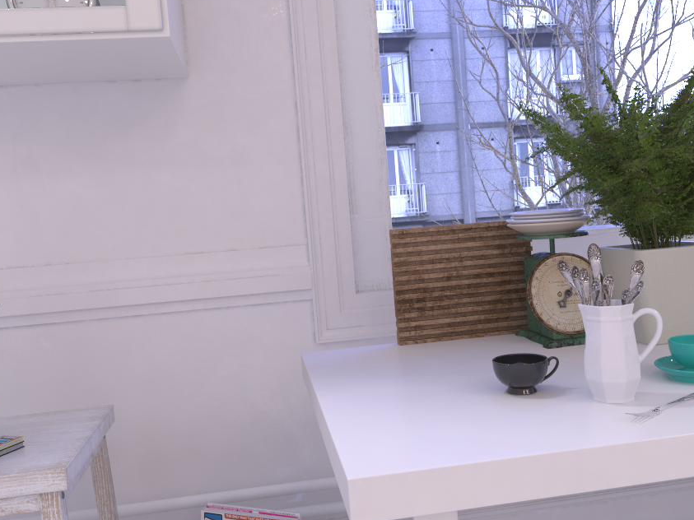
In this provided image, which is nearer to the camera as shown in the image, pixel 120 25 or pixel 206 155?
pixel 120 25

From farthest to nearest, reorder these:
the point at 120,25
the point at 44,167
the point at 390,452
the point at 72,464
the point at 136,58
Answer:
the point at 44,167
the point at 136,58
the point at 120,25
the point at 72,464
the point at 390,452

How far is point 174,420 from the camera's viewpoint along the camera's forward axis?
68.6 inches

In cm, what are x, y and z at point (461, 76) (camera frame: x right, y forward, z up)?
(82, 518, 132)

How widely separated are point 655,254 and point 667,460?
53cm

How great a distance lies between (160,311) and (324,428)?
814 mm

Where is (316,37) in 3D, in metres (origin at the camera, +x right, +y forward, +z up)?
(-0.07, 1.73, 0.53)

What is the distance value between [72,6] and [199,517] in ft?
3.83

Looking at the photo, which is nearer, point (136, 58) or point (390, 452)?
point (390, 452)

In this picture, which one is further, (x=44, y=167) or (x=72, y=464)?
(x=44, y=167)

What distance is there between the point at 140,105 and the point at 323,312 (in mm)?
643

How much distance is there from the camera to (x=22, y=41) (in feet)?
4.23

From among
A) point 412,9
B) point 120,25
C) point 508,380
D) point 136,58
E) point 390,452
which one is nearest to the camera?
point 390,452

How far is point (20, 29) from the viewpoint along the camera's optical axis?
50.3 inches

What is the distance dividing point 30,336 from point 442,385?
1036 mm

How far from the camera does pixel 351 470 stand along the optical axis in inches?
31.0

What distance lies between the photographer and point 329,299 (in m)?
1.77

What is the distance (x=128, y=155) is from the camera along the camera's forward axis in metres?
1.70

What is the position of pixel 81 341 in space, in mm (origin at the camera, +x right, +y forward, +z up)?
(-611, 1704, -186)

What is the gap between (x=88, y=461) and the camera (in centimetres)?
136

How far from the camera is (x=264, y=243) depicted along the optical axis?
1747 millimetres

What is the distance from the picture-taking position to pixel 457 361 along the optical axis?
4.22ft

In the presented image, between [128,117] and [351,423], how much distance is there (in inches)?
41.0
